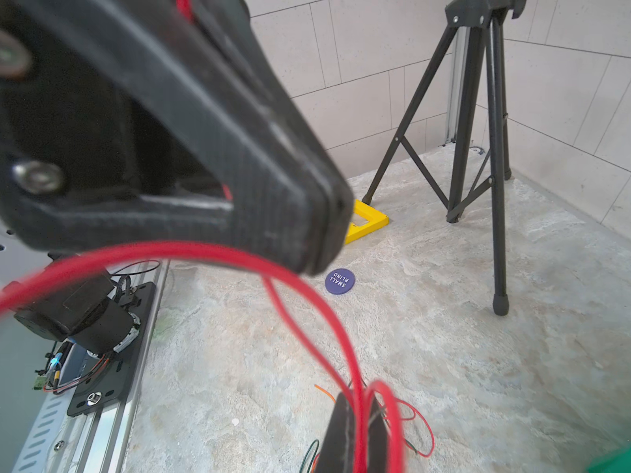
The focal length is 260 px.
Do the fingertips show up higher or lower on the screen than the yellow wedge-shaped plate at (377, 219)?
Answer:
lower
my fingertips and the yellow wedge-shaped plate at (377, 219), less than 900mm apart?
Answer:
yes
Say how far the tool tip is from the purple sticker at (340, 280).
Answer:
around 346mm
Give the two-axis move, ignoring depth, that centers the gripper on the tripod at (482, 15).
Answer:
right by 126mm, up by 166mm
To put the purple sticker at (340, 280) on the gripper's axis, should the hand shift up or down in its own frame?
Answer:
down
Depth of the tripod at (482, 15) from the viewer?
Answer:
around 265mm
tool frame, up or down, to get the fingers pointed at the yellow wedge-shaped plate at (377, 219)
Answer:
down
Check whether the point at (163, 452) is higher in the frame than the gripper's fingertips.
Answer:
no
